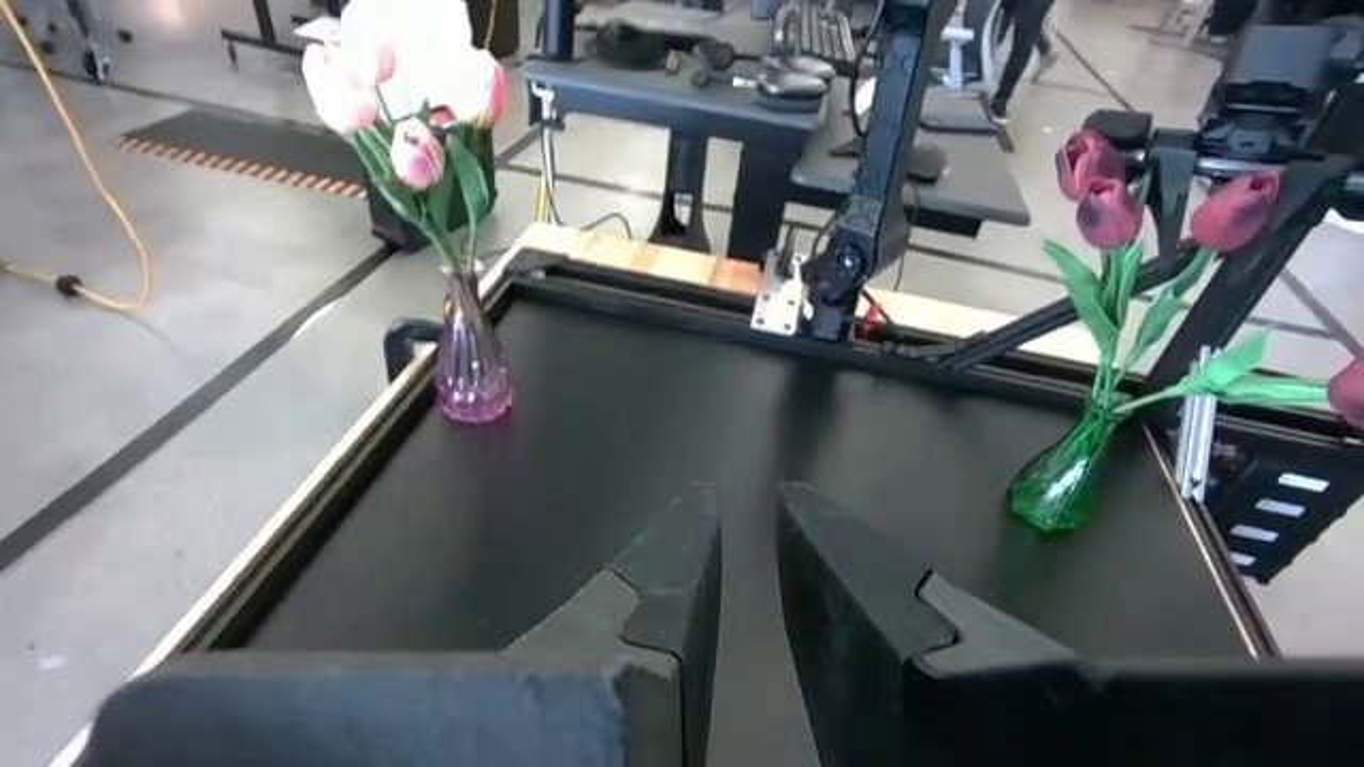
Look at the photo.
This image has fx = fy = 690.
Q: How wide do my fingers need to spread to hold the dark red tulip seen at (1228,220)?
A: 1.3 inches
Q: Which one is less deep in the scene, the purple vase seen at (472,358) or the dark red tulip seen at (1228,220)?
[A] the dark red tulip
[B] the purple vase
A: A
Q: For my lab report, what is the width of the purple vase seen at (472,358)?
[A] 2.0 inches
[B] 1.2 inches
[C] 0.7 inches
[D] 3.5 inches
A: A
